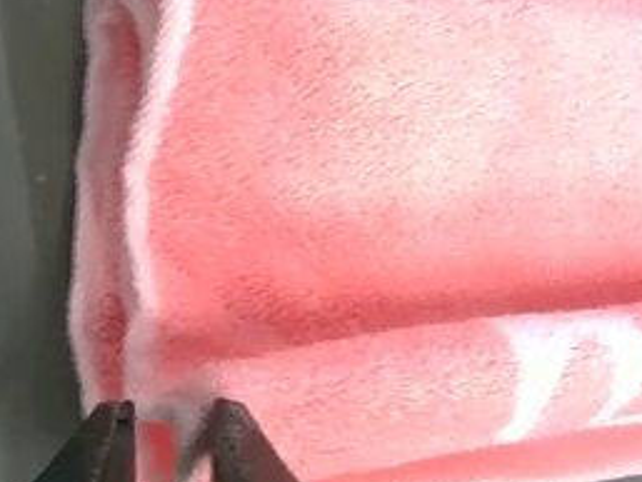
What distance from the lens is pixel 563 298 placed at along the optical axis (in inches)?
8.24

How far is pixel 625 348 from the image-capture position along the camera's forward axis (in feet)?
0.634

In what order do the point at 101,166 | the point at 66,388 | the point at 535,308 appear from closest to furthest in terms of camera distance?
the point at 101,166 → the point at 66,388 → the point at 535,308

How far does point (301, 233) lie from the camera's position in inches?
6.75

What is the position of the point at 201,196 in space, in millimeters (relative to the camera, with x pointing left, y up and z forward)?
(20, 7, 160)

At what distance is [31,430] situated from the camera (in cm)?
17.5

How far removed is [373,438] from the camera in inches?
6.70

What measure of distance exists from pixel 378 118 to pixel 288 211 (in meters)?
0.023

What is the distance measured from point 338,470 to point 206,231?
49mm

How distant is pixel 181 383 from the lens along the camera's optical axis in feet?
0.515

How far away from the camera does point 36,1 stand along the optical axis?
0.563 feet

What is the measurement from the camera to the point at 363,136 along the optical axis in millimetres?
174

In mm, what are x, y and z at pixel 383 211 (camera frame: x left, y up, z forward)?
(-11, 5, 180)

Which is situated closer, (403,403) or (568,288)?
(403,403)

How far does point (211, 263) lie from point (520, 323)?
0.059m

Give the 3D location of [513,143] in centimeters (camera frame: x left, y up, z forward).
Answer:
(-3.5, 1.8, 19.3)

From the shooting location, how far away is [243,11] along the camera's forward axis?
157 millimetres

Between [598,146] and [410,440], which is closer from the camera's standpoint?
[410,440]

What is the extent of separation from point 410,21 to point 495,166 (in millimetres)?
34

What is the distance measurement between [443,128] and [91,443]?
0.092 m

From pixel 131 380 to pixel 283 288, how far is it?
0.032m

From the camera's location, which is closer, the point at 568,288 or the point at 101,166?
the point at 101,166

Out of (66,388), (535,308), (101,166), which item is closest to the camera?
(101,166)
